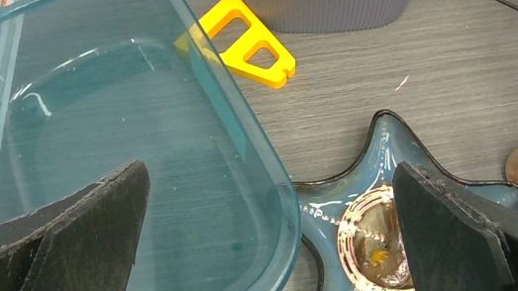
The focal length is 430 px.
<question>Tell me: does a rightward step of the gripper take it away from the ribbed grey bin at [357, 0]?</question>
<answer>Nope</answer>
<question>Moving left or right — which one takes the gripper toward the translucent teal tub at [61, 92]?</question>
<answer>left</answer>
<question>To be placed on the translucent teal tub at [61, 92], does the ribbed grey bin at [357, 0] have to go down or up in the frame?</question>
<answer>down</answer>
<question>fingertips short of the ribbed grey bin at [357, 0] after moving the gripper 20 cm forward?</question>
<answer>Yep</answer>
